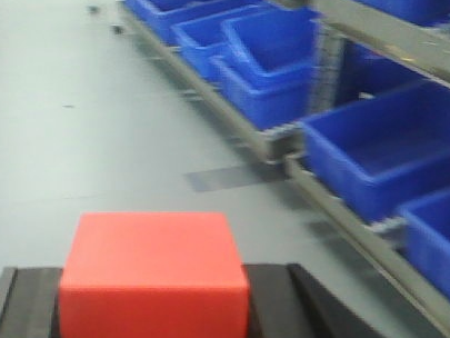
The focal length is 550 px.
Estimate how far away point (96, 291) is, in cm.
9.7
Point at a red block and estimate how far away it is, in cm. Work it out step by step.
Position in the image: (155, 284)
Opposite edges: (60, 326), (246, 326)
Span in pixels = 246 - 60 = 186 px
Actual span ~ 3.3 cm
Distance from the camera = focal length * actual span / span in pixels = 550 * 3.3 / 186 = 9.8 cm
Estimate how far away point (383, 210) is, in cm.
133.9
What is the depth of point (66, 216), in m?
1.778
